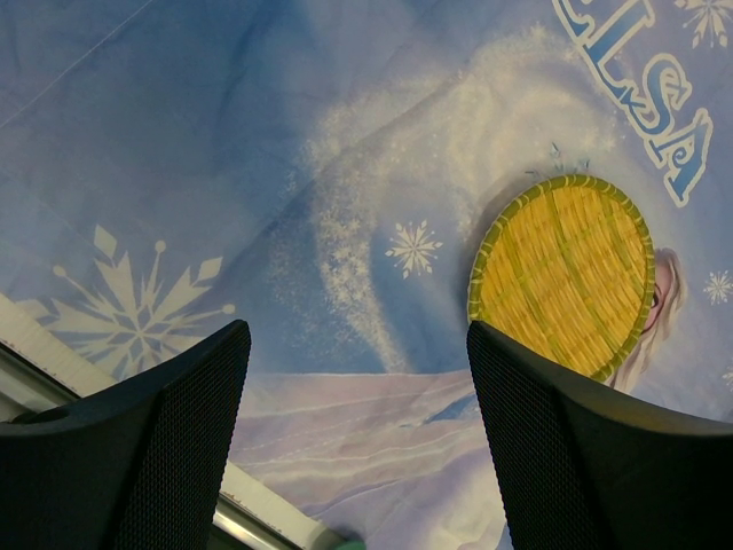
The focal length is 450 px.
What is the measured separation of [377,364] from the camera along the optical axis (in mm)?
322

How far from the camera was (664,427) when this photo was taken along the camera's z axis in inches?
2.54

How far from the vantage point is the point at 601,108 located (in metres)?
0.355

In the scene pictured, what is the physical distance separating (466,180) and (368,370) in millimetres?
154

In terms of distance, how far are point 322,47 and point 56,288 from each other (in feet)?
0.697

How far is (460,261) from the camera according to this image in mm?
333

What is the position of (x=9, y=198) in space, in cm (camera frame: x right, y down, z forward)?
(-19.3, -4.2, 24.0)

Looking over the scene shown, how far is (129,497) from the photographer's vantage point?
7.3cm

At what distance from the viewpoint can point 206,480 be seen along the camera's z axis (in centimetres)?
10.9

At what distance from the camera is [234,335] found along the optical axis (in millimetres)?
133

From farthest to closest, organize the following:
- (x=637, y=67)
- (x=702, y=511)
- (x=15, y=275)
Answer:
(x=637, y=67) > (x=15, y=275) > (x=702, y=511)

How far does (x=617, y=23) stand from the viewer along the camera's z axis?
350 millimetres

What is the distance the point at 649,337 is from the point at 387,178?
289 millimetres

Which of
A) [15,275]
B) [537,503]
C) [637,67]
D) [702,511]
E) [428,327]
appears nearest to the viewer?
[702,511]

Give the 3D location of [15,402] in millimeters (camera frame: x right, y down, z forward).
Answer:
(-202, 72, 255)

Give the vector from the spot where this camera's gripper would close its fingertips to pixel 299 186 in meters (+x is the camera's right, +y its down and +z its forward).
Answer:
(-0.040, -0.076, 0.138)

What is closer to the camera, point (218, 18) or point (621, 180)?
point (218, 18)

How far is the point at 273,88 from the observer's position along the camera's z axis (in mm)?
274

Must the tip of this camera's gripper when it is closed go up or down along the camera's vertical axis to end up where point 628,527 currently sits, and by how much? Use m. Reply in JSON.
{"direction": "down", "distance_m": 0.019}

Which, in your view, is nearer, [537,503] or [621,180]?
[537,503]

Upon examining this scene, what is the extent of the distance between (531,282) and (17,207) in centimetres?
33.7

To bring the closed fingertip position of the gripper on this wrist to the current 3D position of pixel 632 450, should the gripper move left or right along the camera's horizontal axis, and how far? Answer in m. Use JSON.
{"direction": "right", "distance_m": 0.040}

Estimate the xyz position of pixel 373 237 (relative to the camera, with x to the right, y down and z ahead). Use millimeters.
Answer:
(4, -27, 308)

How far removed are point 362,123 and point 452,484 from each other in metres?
0.285

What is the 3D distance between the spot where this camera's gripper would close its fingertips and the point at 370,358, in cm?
17.5

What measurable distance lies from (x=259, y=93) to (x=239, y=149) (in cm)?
3.6
